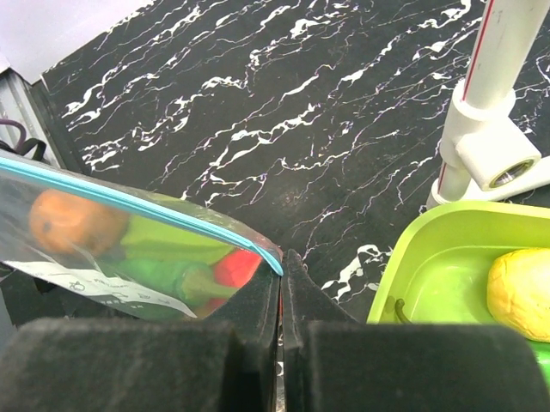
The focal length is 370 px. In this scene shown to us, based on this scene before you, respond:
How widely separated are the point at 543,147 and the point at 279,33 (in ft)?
1.203

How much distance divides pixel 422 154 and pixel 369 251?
0.125 meters

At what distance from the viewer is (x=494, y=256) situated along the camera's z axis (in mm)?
324

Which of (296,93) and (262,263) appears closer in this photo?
(262,263)

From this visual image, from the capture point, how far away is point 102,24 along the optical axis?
2.099 feet

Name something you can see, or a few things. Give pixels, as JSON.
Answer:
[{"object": "zipper", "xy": [101, 193]}]

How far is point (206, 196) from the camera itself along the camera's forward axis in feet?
1.459

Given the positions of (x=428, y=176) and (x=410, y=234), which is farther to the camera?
(x=428, y=176)

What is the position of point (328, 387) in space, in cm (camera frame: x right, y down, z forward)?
(0.5, 1.5, 3.1)

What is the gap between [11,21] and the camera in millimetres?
587

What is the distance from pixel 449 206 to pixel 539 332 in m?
0.111

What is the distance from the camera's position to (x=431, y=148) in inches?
15.84

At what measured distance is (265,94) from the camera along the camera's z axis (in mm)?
491

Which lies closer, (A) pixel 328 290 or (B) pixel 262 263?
(B) pixel 262 263

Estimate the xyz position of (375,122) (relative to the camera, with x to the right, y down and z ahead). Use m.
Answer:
(0.117, -0.098, 0.433)

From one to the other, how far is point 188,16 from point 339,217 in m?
0.429

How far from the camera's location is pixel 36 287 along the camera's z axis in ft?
1.459

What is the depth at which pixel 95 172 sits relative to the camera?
19.78 inches
